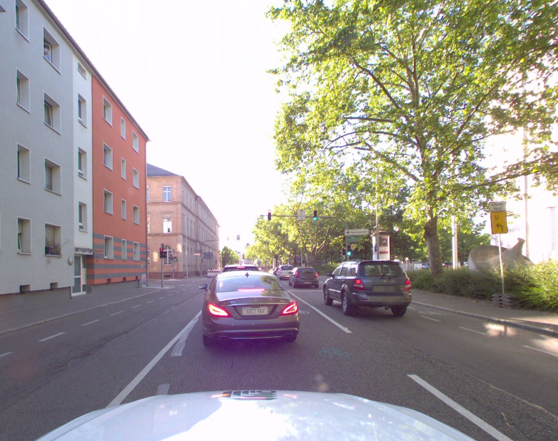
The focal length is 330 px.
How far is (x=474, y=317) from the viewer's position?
34.2 ft

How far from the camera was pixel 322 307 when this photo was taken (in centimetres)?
1217

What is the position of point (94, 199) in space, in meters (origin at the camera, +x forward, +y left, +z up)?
(17.78, 10.34, 1.18)

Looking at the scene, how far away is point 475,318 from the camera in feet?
33.2

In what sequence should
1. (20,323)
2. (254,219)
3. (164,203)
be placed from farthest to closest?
(254,219) → (164,203) → (20,323)

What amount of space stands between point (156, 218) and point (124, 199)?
72.7 ft

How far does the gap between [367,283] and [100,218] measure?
15.6 metres

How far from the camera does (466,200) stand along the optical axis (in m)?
22.6

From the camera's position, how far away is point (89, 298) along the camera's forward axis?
15202 millimetres

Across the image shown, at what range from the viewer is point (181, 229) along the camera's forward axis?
43.8 meters

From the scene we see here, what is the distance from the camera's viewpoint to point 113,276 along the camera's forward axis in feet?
64.1

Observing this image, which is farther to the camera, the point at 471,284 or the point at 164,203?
the point at 164,203

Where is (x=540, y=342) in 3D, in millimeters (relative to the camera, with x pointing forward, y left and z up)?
(7014, -5169, -2429)

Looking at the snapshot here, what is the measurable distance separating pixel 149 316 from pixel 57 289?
266 inches

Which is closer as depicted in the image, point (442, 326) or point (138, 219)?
point (442, 326)

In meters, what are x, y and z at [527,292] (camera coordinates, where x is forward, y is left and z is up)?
(10.85, -7.48, -2.22)

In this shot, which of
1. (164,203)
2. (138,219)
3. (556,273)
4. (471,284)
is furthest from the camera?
(164,203)

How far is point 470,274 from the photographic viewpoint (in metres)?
14.3

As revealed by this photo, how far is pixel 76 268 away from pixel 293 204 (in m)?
44.8

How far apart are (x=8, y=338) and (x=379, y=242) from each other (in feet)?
86.8

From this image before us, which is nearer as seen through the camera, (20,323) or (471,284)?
(20,323)

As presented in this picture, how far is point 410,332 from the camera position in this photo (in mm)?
7647

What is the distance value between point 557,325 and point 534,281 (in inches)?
118
